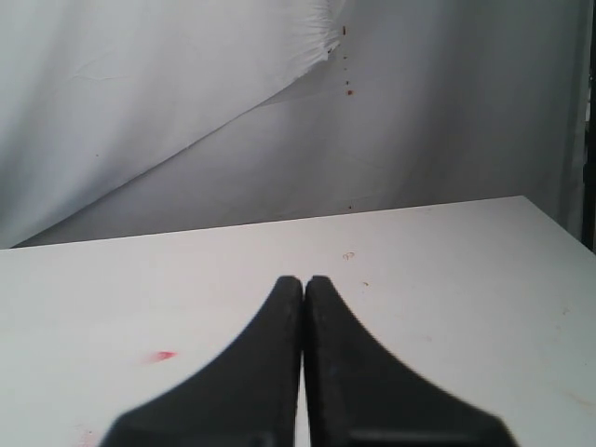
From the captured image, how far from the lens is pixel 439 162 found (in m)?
1.03

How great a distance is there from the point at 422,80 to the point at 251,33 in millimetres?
366

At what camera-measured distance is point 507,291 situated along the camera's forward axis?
497 mm

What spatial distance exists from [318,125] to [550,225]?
1.645 feet

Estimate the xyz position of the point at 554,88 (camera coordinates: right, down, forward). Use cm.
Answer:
(52.4, -24.0, 94.3)

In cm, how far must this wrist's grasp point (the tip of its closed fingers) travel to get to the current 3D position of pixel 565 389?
34.7

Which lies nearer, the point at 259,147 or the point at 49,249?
the point at 49,249

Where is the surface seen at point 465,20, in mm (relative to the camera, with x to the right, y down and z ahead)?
(334, -368, 921)

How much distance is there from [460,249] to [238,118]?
526 millimetres

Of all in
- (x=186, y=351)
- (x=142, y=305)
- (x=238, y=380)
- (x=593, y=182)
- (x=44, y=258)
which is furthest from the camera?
(x=593, y=182)

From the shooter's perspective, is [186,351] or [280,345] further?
[186,351]

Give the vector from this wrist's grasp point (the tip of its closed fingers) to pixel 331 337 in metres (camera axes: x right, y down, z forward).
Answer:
(0.005, -0.010, -0.036)

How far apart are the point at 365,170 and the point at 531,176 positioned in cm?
36.0

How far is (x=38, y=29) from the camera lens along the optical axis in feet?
2.56

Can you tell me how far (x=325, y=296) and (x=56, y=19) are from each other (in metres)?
0.86

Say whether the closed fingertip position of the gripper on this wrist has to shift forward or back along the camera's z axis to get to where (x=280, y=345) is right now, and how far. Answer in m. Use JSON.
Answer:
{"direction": "back", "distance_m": 0.039}

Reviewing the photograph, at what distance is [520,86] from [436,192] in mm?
277

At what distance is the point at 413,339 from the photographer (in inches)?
17.27

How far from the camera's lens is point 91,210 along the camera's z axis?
92.2cm

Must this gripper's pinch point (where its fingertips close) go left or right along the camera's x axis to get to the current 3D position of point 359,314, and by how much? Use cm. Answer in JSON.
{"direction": "right", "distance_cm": 6.4}

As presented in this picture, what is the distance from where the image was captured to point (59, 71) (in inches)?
31.97

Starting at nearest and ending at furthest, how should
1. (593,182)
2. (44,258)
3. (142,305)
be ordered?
(142,305), (44,258), (593,182)

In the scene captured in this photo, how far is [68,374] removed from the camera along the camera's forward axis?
0.43m

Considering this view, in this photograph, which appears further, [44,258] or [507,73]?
[507,73]

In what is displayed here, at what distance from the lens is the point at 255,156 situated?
3.167 feet

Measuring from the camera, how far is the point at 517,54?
93.2 cm

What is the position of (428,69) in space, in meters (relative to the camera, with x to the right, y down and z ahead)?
(0.274, -0.284, 0.960)
